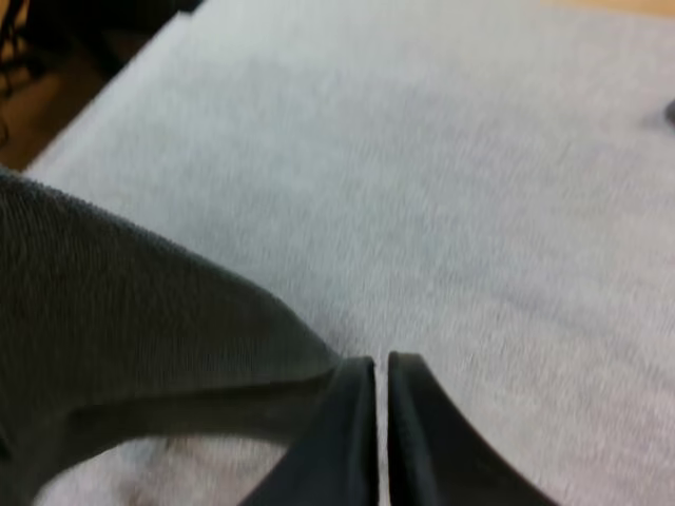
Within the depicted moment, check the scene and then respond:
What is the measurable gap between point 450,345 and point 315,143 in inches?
9.70

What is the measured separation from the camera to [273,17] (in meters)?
0.730

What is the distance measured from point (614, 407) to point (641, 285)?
89 mm

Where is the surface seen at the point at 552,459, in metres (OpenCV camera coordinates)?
(0.126, 0.119, 0.393)

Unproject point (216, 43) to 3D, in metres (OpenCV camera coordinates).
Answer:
(-0.146, -0.249, 0.734)

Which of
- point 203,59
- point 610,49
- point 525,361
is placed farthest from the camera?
point 203,59

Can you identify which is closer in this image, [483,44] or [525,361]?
[525,361]

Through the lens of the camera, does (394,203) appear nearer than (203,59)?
Yes

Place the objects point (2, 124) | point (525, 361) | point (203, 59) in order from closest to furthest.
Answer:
point (525, 361), point (203, 59), point (2, 124)

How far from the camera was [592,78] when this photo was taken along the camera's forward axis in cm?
54.2

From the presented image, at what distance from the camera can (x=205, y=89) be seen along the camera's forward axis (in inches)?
27.29

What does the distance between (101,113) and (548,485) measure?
0.598 meters

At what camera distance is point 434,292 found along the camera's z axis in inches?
18.83

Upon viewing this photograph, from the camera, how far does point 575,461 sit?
389 millimetres

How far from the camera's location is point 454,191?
0.522 metres

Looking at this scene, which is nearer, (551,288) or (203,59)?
(551,288)

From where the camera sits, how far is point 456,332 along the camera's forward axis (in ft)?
1.495

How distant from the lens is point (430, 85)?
59.5 cm

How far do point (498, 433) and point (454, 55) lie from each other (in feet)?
1.191

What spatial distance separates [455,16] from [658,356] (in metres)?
0.391

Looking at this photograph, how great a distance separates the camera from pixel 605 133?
0.508 metres

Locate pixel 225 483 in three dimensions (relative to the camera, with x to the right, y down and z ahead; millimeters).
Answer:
(-83, 153, 448)

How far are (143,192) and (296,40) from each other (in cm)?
23.2
